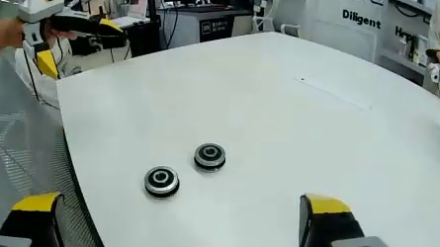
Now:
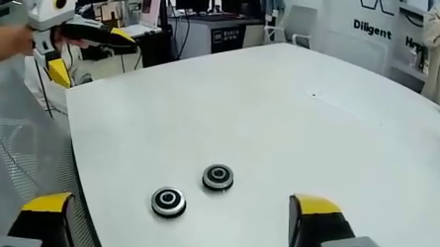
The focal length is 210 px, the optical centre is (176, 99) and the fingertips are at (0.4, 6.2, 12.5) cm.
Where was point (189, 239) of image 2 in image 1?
[183, 219]
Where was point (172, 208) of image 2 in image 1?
[165, 187]
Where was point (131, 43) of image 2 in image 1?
[119, 33]
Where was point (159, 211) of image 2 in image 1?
[152, 191]
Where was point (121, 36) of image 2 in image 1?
[109, 26]
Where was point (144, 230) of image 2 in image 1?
[138, 210]
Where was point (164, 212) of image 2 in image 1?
[157, 191]
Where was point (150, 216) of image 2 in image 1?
[144, 195]
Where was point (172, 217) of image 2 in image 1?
[166, 196]
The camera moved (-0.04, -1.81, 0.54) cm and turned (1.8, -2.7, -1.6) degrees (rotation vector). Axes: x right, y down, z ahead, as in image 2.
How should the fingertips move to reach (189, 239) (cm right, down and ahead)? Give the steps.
In image 1: (183, 219)
Lens distortion: too large to triangulate
Depth by eye ≈ 19.8 cm
Right of the camera ≈ 1.4 cm
Down from the camera ≈ 15.7 cm
Offset = (right, down, depth) - fingertips = (1.4, 15.7, 19.8) - (0.4, 6.2, 12.5) = (1.0, 9.5, 7.3) cm
Between the fingers? no
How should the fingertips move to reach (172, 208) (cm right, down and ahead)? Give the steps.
In image 1: (165, 187)
Lens distortion: too large to triangulate
Depth by eye ≈ 22.1 cm
Right of the camera ≈ -0.5 cm
Down from the camera ≈ 12.7 cm
Offset = (right, down, depth) - fingertips = (-0.5, 12.7, 22.1) - (0.4, 6.2, 12.5) = (-0.9, 6.5, 9.6) cm
Between the fingers? no
